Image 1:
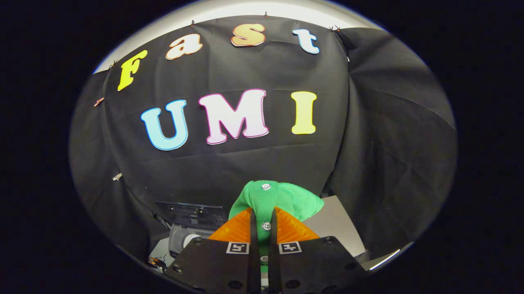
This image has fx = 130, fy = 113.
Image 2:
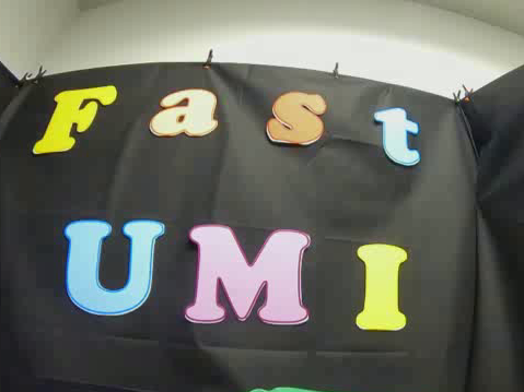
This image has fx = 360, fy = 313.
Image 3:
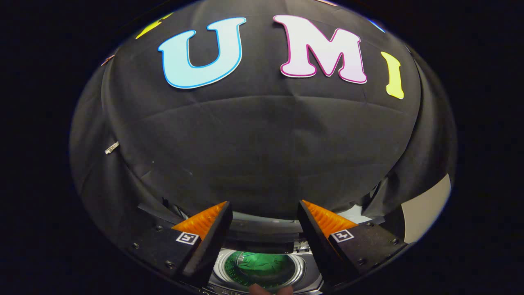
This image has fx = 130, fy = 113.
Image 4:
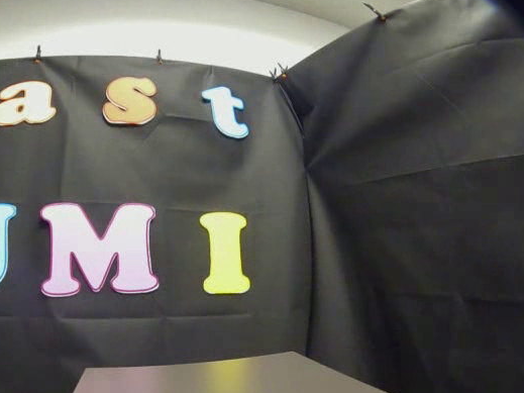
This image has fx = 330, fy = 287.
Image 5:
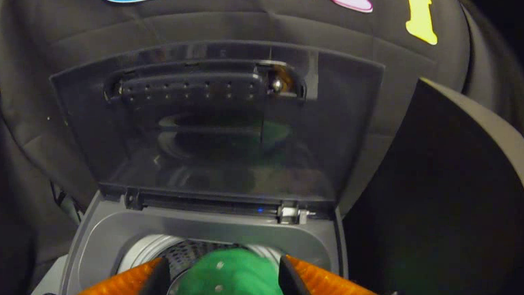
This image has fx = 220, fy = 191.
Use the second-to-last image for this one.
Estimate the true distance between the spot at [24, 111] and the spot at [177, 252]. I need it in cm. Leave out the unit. 78.5
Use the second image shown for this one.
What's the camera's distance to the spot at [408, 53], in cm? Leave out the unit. 142.3
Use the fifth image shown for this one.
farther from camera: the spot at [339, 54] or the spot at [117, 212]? spot at [117, 212]
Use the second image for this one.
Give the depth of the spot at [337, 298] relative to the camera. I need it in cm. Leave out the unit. 100.3
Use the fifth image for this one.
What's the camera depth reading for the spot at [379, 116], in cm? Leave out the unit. 70.3
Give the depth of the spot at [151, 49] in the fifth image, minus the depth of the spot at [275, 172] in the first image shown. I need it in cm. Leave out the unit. -73.9
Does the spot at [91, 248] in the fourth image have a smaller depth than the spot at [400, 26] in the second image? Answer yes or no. Yes
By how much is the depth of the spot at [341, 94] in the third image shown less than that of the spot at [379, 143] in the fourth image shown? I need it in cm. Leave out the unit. 60.6
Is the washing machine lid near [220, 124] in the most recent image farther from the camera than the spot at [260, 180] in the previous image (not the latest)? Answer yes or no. No
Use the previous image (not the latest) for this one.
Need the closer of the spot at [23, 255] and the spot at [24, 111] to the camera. spot at [23, 255]
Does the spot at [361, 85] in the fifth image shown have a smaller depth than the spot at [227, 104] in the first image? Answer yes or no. Yes
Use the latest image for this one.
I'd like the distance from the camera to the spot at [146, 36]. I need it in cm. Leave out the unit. 44.5
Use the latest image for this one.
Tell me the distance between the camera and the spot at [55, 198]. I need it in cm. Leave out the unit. 69.2
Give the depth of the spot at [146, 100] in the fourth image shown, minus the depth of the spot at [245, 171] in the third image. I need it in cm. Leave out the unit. 57.7
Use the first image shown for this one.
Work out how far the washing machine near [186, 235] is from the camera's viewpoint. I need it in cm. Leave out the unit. 46.7
